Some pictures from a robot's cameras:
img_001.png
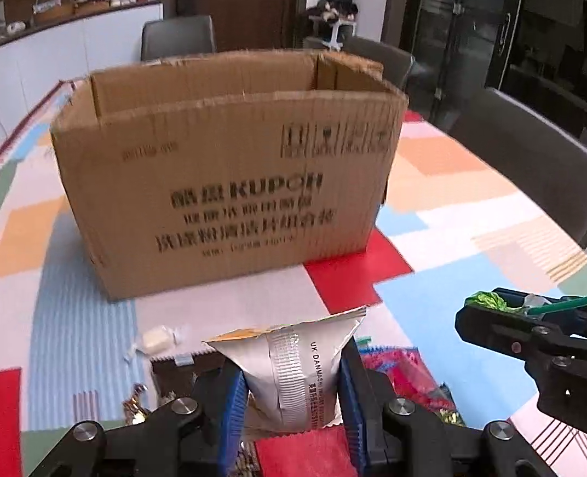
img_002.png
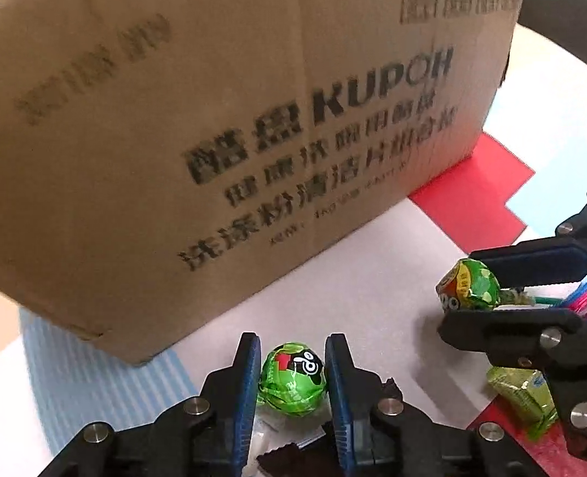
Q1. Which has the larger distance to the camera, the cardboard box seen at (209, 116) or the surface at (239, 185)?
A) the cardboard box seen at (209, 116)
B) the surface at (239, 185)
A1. B

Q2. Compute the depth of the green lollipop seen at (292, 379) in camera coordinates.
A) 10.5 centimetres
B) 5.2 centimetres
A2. A

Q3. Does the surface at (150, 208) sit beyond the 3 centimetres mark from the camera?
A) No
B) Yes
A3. B

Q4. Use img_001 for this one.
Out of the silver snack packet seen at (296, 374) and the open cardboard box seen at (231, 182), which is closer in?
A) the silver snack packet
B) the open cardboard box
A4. A

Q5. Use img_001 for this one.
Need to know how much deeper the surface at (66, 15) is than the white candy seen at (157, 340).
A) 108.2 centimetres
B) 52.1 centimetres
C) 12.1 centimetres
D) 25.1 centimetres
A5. A

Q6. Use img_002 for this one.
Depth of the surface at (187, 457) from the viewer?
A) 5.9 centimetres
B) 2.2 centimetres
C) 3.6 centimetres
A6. A

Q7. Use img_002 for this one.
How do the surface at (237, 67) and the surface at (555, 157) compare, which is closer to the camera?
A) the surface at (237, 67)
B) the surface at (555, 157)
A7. A

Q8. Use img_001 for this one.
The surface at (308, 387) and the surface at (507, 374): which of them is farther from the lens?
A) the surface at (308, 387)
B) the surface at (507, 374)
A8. B

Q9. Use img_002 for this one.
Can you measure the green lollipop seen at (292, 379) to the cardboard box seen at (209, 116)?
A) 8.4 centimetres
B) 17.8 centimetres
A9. A

